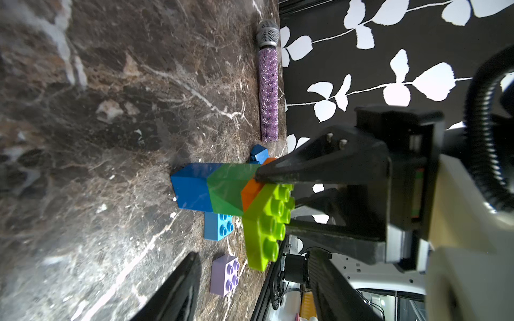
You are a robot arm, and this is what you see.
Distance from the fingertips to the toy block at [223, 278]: fifteen centimetres.
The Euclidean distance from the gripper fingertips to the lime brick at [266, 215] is two centimetres.
